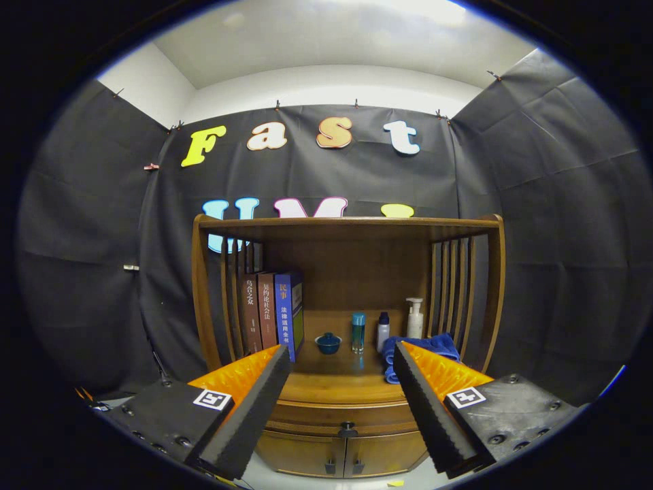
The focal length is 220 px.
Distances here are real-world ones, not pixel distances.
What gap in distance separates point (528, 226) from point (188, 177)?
5.647 ft

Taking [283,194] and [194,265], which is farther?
[283,194]

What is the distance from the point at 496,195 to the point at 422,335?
816 millimetres

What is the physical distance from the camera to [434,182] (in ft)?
3.154

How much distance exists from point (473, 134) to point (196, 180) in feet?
5.207

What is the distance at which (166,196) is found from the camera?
1.039 metres

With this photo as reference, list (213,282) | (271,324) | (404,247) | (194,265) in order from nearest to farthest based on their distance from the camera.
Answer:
1. (194,265)
2. (271,324)
3. (404,247)
4. (213,282)

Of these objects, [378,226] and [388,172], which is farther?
[388,172]

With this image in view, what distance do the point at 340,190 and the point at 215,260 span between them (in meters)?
0.697

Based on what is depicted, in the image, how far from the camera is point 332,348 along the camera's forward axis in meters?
0.536

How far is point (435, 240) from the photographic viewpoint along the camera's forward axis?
1.877 ft

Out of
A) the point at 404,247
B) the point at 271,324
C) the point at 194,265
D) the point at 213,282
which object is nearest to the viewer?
the point at 194,265

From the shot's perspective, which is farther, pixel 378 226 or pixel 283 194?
pixel 283 194

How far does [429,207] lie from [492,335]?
0.796 meters

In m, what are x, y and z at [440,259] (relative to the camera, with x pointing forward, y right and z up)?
(0.617, 0.347, -0.049)

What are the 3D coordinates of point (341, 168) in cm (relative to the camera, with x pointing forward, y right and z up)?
(100.1, 6.5, 41.8)

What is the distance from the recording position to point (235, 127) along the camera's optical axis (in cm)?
108.1

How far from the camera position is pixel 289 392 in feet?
1.150

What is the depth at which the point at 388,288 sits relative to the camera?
0.664 metres

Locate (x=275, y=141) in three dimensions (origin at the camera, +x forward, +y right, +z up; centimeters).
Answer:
(104.8, -27.7, 62.9)

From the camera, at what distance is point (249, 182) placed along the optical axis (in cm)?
102.8

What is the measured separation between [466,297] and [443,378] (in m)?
0.412

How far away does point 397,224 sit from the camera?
1.108ft
